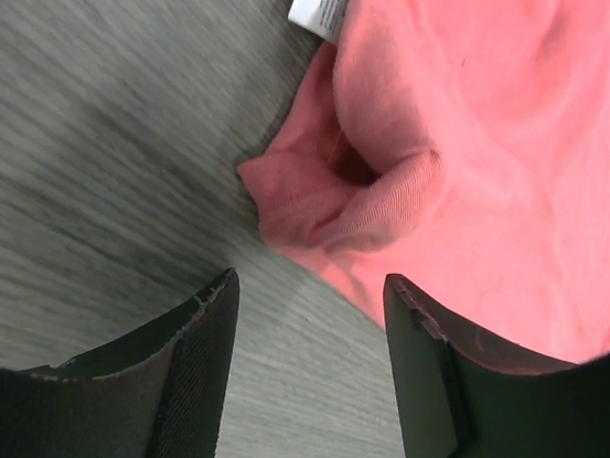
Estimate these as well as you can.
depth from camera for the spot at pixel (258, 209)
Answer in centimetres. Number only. 15.0
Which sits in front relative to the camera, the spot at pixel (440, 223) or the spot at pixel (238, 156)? spot at pixel (238, 156)
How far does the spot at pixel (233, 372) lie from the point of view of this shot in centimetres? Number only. 16.5
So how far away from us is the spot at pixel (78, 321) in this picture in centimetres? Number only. 12.5
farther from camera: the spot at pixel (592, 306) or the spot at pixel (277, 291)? spot at pixel (592, 306)
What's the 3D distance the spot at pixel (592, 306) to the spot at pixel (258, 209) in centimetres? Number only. 43.4
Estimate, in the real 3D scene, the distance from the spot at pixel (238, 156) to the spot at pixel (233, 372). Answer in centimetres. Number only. 8.2
